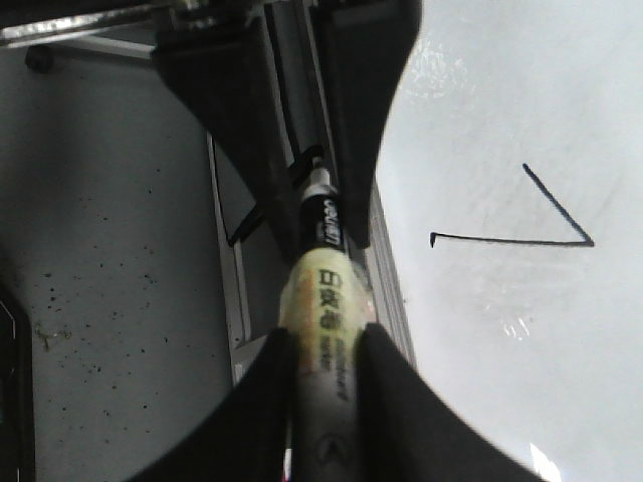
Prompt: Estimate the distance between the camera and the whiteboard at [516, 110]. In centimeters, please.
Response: It's roughly 30.8 cm from the lens.

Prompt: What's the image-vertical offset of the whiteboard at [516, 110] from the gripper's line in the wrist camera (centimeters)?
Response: The whiteboard at [516, 110] is 3.2 cm up.

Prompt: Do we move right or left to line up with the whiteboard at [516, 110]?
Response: Right, as far as I can tell.

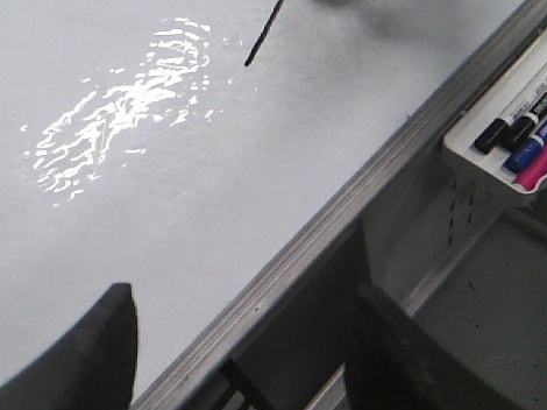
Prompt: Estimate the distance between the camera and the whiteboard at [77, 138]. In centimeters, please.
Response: It's roughly 27.0 cm from the lens.

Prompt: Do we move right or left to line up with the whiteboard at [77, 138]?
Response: Left, as far as I can tell.

